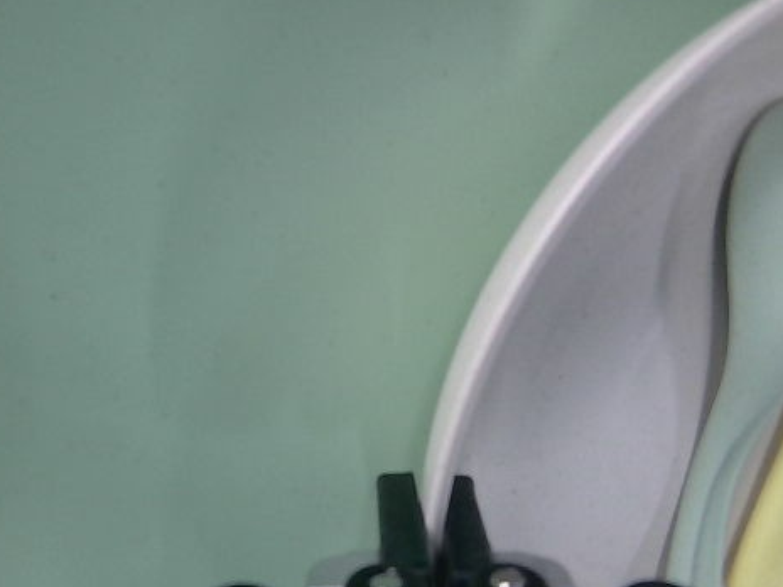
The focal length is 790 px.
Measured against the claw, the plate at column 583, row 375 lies right.
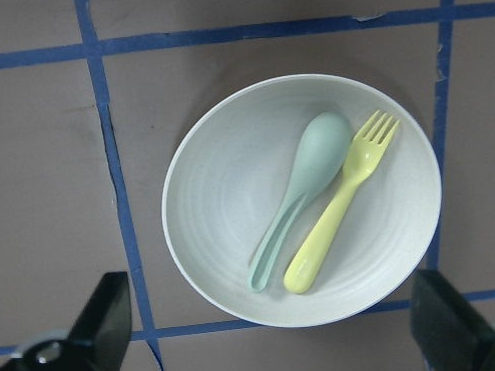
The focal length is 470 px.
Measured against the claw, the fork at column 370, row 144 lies right.
